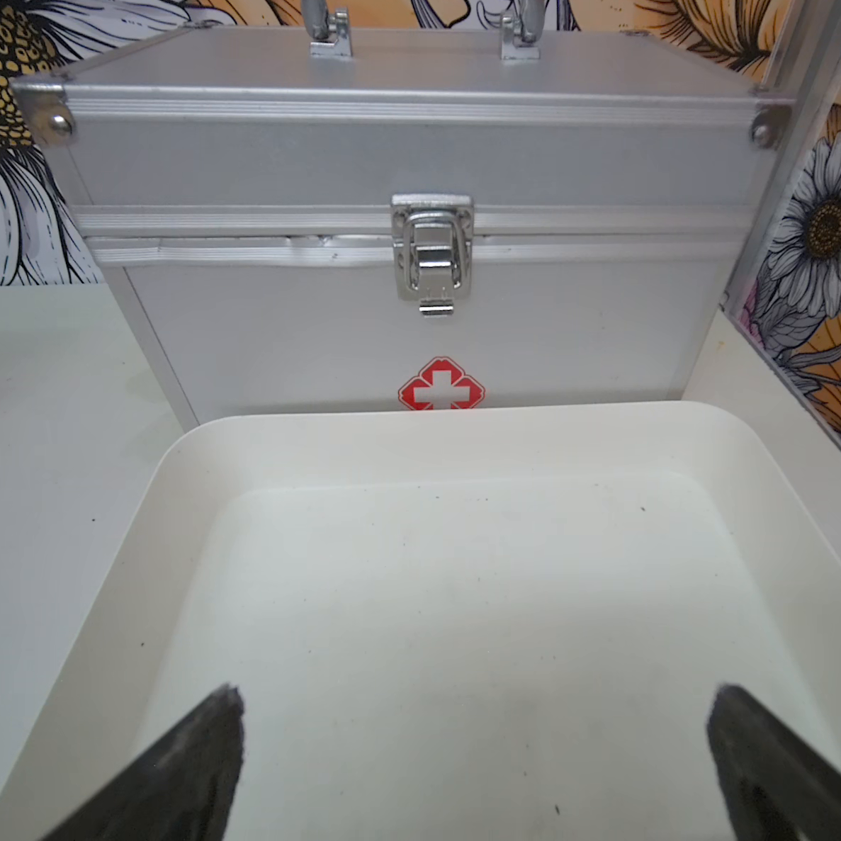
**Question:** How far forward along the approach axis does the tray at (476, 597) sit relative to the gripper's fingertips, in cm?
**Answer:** 9.2

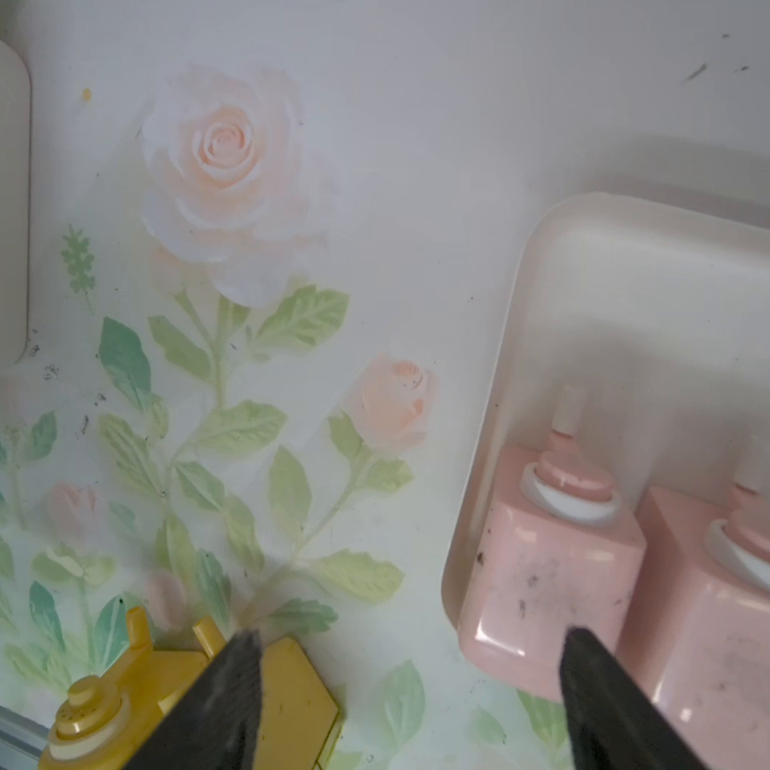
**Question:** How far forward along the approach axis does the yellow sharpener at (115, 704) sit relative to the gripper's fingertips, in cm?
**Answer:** 8.9

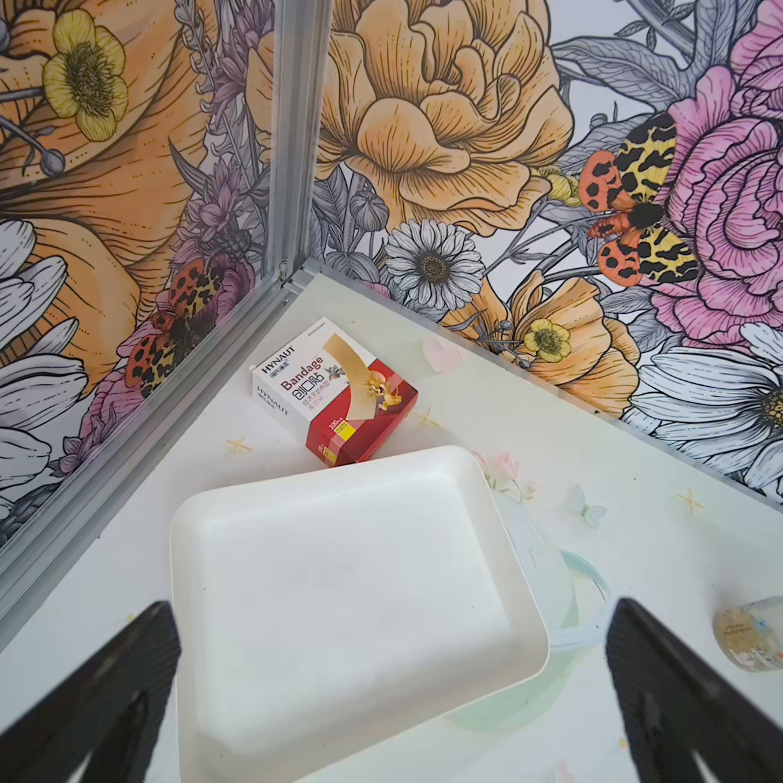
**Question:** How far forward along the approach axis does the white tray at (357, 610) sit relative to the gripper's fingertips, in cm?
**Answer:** 17.9

